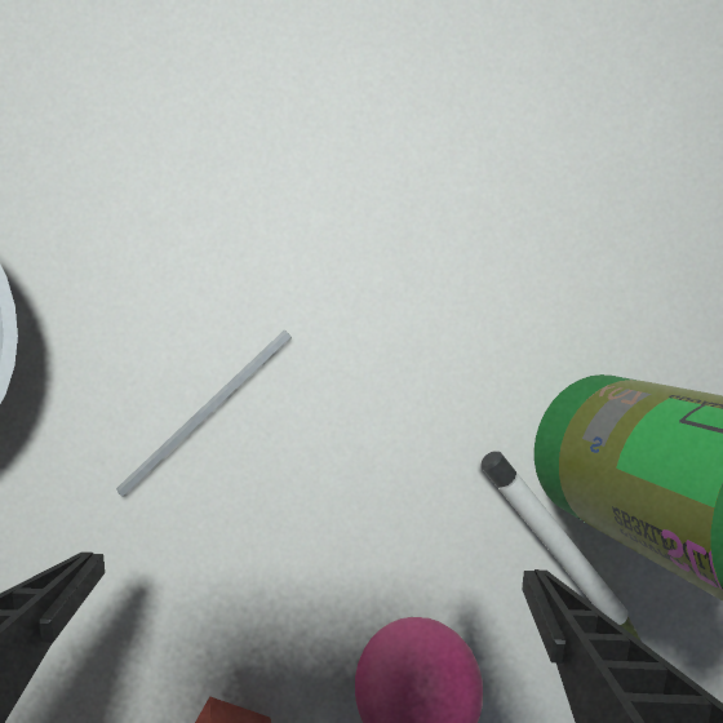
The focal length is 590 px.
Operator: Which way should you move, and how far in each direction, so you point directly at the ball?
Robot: right by 1.0 inches and down by 2.1 inches
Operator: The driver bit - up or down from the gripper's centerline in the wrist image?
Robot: up
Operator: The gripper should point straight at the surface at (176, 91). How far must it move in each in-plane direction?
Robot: left by 1.7 inches and up by 4.3 inches
